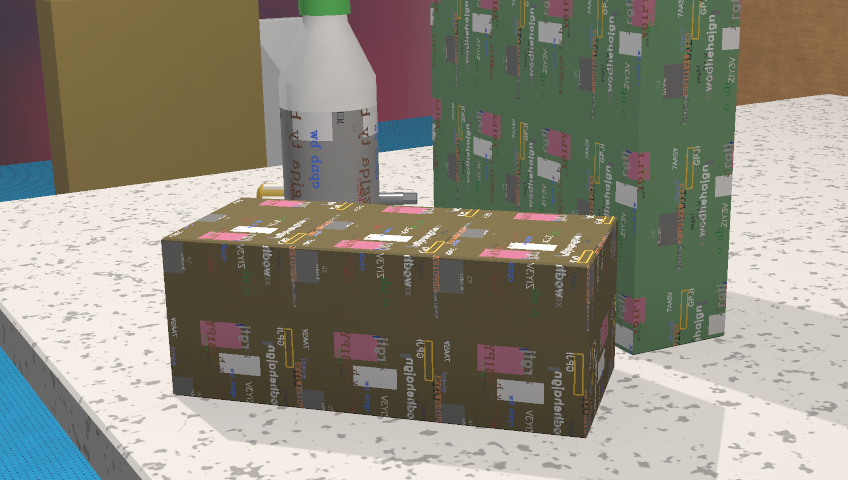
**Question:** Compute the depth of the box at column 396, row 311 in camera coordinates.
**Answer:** The estimated depth of the box at column 396, row 311 from the camera is 484 mm.

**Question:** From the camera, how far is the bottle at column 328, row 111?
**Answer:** The bottle at column 328, row 111 is at a depth of 673 mm.

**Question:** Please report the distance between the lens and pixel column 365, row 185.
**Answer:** The distance between the lens and pixel column 365, row 185 is 694 mm.

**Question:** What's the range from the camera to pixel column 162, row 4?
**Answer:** Pixel column 162, row 4 is at a depth of 3353 mm.

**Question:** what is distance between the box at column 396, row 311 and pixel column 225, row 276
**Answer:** The distance from the box at column 396, row 311 to pixel column 225, row 276 is 77 mm.

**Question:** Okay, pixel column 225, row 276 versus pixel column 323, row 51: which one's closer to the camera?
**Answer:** Comparing pixel column 225, row 276 with pixel column 323, row 51, the nearer to the camera is pixel column 225, row 276.

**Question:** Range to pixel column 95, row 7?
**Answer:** The depth of pixel column 95, row 7 is 3258 mm.

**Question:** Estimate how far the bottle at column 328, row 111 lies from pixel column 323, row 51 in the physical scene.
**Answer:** distance from pixel column 323, row 51 to the bottle at column 328, row 111 is roughly 34 mm

